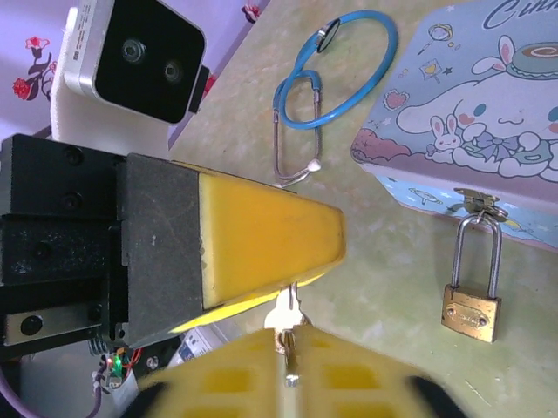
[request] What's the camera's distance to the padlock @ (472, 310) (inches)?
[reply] approx. 7.7 inches
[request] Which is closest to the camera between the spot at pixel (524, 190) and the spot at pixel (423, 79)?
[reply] the spot at pixel (524, 190)
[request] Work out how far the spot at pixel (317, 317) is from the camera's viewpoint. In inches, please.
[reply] approx. 11.1 inches
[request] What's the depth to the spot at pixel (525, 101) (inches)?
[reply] approx. 6.8 inches
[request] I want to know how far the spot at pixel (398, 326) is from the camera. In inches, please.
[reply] approx. 9.3 inches
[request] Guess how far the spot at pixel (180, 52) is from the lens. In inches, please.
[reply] approx. 5.5 inches
